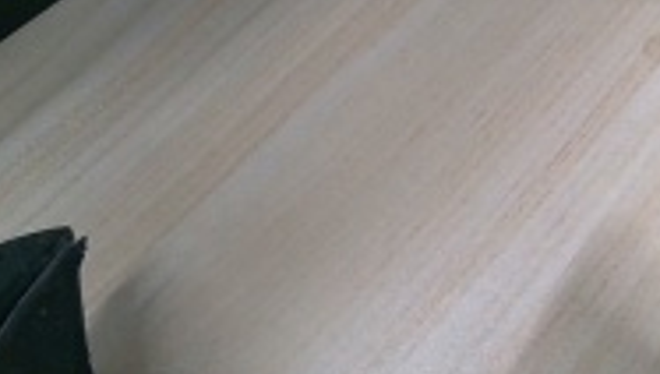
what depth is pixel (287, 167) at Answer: 11.8 centimetres
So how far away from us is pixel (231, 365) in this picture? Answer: 10.2 centimetres
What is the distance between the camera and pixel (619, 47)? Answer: 13.3 centimetres
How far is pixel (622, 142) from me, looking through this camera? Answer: 12.2 centimetres
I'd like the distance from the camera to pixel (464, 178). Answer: 11.8 centimetres
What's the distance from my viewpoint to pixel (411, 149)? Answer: 12.1 centimetres
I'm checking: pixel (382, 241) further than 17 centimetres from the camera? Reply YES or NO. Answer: NO
